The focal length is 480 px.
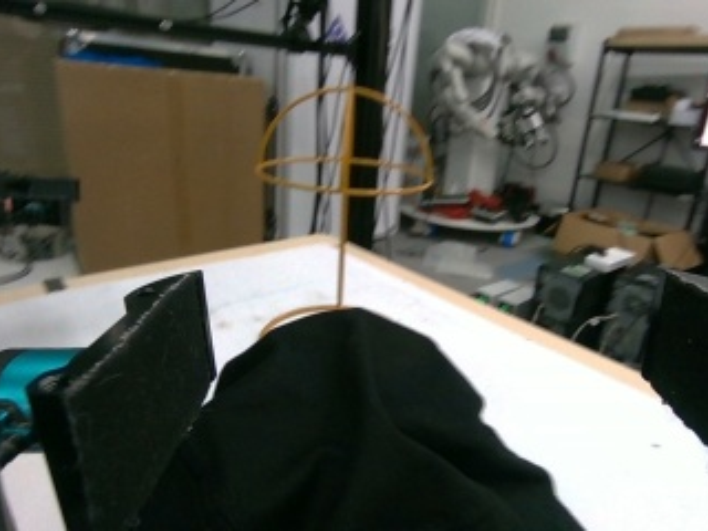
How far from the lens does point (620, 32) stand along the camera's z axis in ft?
8.80

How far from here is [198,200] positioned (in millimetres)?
2011

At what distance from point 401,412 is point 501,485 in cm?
6.4

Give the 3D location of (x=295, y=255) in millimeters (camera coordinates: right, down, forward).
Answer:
(-90, -15, 753)

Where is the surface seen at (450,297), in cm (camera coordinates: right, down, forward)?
(12.9, 4.3, 63.6)

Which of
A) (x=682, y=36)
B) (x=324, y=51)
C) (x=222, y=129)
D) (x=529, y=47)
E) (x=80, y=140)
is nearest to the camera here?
(x=324, y=51)

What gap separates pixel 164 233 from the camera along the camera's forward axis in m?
1.99

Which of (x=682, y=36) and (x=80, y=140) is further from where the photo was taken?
(x=682, y=36)

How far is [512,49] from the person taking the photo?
2.97 m

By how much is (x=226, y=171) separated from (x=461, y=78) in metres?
1.54

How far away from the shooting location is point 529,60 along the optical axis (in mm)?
3112

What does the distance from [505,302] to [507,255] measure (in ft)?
3.60

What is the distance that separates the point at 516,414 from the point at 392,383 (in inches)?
9.61

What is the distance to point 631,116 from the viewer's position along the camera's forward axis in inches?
105.24

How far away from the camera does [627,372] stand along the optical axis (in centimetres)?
48.2

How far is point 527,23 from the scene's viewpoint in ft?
11.04

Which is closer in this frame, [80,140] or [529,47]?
[80,140]
